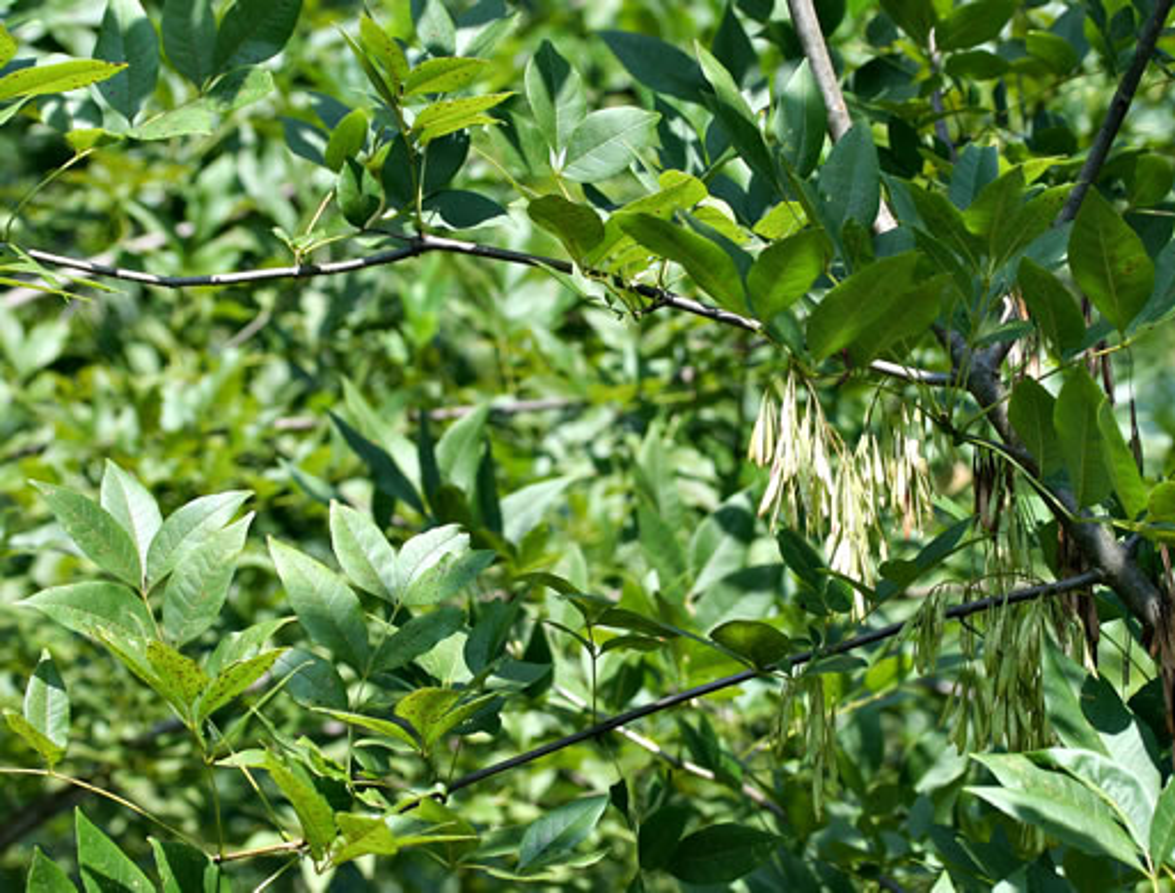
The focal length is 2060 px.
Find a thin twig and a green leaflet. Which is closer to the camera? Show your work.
Thin twig: at (454, 250), depth: about 111.9 cm
Green leaflet: at (1109, 262), depth: about 99.6 cm
Compare the depths: 99.6 < 111.9
Closer to the camera: green leaflet
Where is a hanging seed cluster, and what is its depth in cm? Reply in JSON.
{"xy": [839, 477], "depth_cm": 106.8}
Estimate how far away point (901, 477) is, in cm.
105.6
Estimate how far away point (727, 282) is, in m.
1.005
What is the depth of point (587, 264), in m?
1.076
